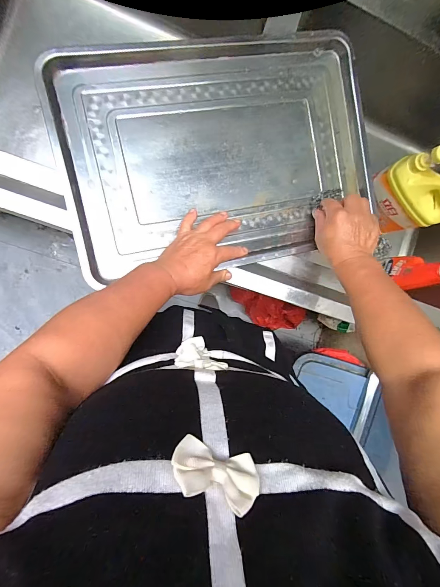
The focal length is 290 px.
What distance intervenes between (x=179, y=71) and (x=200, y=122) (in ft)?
0.257

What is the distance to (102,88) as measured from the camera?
1.376 feet

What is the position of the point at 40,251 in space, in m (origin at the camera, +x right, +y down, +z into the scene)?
(-0.723, -0.168, 1.185)

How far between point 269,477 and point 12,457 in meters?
0.154

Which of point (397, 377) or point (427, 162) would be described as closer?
point (397, 377)

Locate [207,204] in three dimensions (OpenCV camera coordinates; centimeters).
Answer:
(-1.9, -13.8, 45.8)

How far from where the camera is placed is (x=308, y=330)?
1377 millimetres

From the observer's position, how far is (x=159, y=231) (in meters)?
0.443

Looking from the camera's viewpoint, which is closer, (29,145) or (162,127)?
(162,127)

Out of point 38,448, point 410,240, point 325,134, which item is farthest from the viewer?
point 410,240

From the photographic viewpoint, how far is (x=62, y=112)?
411 mm

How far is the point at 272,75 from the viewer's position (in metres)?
0.477

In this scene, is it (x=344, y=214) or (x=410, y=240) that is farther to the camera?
(x=410, y=240)

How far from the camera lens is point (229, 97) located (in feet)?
1.522

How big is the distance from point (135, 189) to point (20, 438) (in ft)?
1.142

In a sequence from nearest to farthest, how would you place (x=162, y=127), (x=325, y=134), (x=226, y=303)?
(x=162, y=127) → (x=325, y=134) → (x=226, y=303)

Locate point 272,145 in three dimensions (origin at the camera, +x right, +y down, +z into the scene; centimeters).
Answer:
(8.7, -24.5, 48.6)

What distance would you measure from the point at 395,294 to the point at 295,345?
107.8 cm

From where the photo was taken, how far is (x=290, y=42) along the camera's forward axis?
47.1cm

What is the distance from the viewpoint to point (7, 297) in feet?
3.952

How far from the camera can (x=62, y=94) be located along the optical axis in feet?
1.349

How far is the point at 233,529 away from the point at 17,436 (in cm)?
14.4

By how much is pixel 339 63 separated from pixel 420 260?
41.1cm
